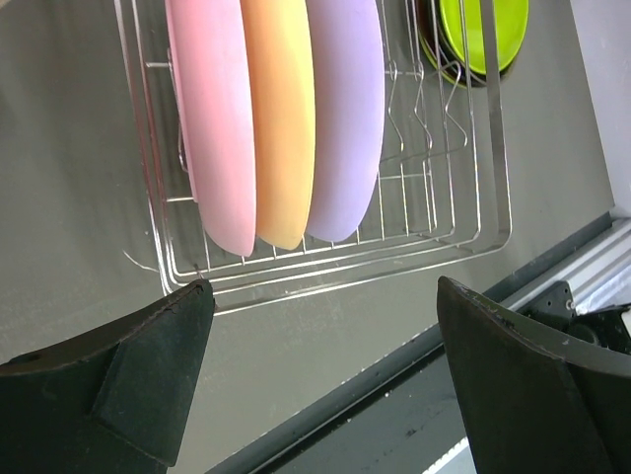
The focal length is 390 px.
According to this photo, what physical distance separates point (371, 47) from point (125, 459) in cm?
18.2

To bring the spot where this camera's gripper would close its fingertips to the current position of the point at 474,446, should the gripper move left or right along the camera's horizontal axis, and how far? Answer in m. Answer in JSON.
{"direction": "right", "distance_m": 0.044}

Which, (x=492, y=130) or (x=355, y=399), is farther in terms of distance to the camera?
(x=355, y=399)

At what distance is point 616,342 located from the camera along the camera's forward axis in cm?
39.8

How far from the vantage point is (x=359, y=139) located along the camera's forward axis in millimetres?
192

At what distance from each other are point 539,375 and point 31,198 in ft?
1.155

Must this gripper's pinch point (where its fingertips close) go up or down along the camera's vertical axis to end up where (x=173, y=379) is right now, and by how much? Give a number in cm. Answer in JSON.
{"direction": "down", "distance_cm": 2.2}

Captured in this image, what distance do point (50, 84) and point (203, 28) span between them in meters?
0.220

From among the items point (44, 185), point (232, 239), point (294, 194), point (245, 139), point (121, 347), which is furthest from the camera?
point (44, 185)

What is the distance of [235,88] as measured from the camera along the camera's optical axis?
15.8cm

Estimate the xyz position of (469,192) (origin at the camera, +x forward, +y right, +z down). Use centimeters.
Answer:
(48.4, 18.8, -5.7)

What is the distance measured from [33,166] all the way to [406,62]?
1.246 feet

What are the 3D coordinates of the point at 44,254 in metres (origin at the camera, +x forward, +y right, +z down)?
(0.301, -0.218, 0.013)

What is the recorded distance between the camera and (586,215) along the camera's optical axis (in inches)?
23.22

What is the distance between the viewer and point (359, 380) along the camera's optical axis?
43.5 cm

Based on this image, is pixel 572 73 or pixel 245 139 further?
pixel 572 73

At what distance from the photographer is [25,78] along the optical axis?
292 mm

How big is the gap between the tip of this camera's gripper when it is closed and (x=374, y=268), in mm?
286

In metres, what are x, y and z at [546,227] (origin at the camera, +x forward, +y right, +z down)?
(0.551, 0.326, -0.015)

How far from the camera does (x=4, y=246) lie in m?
0.290

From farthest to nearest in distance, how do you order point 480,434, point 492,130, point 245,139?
point 492,130 → point 245,139 → point 480,434

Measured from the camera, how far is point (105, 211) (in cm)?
31.8

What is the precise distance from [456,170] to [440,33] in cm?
15.6

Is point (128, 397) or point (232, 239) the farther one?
point (232, 239)

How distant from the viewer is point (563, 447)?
2.76 inches

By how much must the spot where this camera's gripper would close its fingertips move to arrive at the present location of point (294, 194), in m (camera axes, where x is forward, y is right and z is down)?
(0.045, -0.014, -0.041)

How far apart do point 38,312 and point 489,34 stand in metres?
0.450
